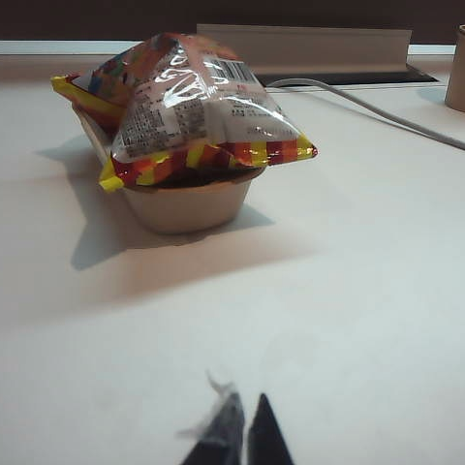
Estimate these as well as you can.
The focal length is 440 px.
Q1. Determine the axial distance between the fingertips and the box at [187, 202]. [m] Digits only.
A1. 0.204

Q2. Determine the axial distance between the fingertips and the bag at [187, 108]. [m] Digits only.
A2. 0.210

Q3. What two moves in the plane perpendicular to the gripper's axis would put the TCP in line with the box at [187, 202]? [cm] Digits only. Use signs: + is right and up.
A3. (-6.2, -4.6)

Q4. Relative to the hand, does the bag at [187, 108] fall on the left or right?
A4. left

